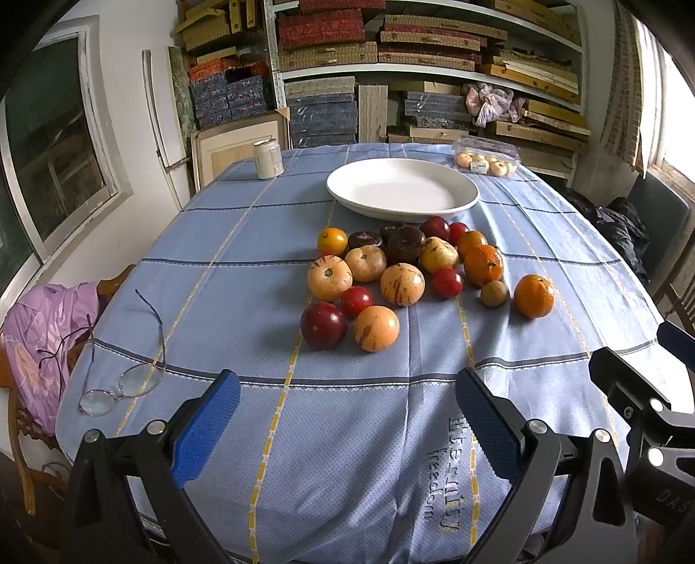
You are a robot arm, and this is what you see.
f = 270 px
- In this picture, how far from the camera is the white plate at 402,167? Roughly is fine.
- Approx. 20 inches.
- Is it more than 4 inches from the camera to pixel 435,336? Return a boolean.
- True
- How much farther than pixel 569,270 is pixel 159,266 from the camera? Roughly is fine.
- Approx. 2 inches.
